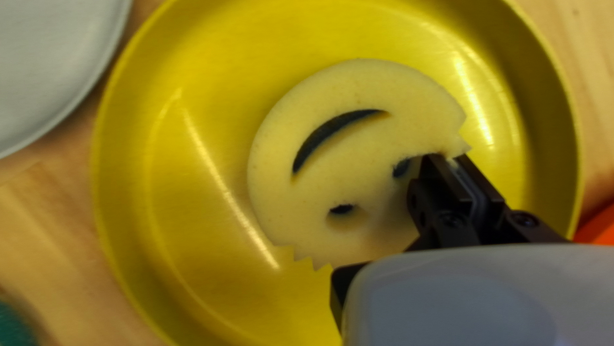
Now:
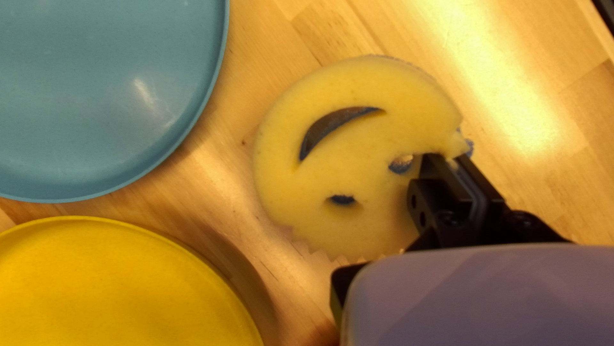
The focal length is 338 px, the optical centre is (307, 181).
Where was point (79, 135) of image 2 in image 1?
out of view
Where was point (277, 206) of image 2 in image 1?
moved
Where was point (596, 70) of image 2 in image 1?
out of view
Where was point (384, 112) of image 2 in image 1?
moved
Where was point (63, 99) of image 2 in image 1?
out of view
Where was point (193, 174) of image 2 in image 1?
out of view
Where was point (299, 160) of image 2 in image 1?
moved
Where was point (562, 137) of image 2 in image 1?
out of view
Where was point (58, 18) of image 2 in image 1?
out of view
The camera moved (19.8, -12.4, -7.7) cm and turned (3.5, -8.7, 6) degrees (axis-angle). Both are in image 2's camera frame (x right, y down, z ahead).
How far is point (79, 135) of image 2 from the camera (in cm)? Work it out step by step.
Same point in image 1: out of view, so can't triangulate
Depth by eye: about 23.2 cm
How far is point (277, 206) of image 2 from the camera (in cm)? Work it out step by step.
Same point in image 1: it moved, so can't triangulate
Depth by eye: about 16.9 cm
